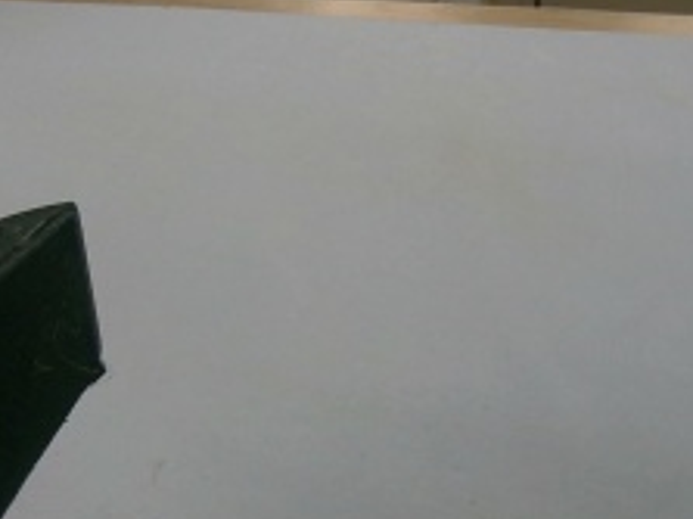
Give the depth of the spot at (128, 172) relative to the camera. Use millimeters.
299
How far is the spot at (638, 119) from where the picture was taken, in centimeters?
29.5
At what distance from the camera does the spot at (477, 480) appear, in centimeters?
16.2
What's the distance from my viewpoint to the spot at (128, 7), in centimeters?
49.7
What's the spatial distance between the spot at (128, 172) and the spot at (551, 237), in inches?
7.2
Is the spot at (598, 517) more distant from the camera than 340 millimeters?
no
